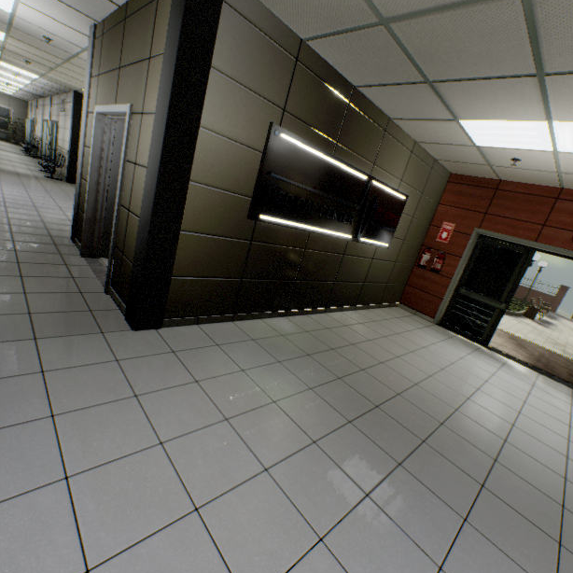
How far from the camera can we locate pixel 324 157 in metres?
3.88

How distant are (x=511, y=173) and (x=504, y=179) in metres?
0.61

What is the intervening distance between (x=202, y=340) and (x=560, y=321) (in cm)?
2440

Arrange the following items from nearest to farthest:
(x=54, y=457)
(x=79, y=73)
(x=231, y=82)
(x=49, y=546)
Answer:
(x=49, y=546) → (x=54, y=457) → (x=231, y=82) → (x=79, y=73)

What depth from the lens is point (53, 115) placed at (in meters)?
14.6

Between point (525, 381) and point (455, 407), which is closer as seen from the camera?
point (455, 407)

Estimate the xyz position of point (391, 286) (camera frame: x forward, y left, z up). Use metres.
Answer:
(6.88, -2.43, 0.01)

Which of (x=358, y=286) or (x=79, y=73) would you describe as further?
(x=79, y=73)

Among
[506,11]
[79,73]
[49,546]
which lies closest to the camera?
[49,546]

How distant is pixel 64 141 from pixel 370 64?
46.5 feet

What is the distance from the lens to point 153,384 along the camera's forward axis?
246 cm

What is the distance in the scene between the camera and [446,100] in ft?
11.3

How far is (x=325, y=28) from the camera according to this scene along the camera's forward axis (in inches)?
110

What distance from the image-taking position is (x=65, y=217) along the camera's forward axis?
668 cm

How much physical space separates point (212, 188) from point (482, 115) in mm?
3318

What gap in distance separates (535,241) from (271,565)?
6.74m

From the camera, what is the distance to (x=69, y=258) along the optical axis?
4.49 meters

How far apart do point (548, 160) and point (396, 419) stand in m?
4.37

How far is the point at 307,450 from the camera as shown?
7.34ft

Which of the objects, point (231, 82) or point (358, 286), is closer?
point (231, 82)

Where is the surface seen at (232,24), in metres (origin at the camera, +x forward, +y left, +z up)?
(2.66, 0.47, 2.32)

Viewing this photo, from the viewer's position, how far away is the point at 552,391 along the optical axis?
4.85 m

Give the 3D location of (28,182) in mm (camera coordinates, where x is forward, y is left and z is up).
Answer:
(9500, 8106, 3271)
